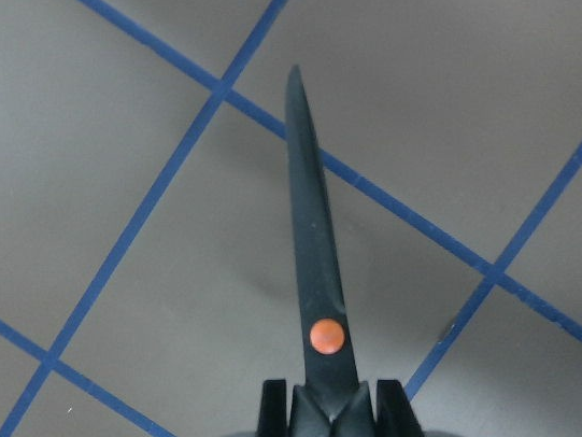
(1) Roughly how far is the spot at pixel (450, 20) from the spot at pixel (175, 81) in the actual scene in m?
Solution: 0.200 m
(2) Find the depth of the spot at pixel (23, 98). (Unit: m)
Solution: Around 0.369 m.
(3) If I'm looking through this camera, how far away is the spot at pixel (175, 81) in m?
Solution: Around 0.364 m.
